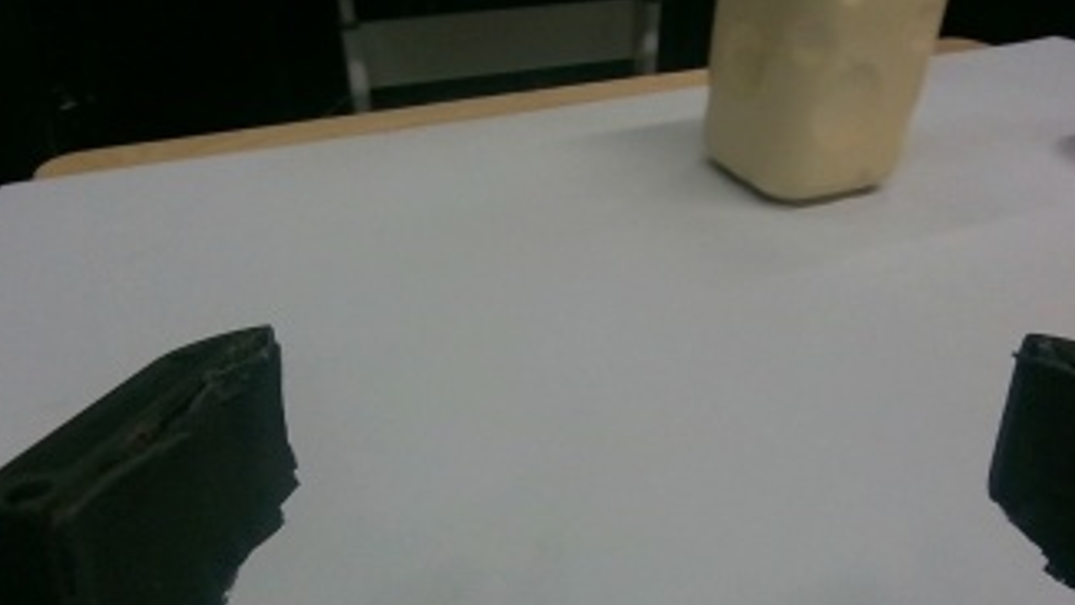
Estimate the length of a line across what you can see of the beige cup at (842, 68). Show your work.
Physical size ≈ 9.6 cm
Edges: (714, 52), (920, 79)
Size in the image = √((920 − 714)² + (79 − 52)²) = 208 px
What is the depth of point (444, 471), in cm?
21.2
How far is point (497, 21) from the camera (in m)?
1.730
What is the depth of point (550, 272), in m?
0.303
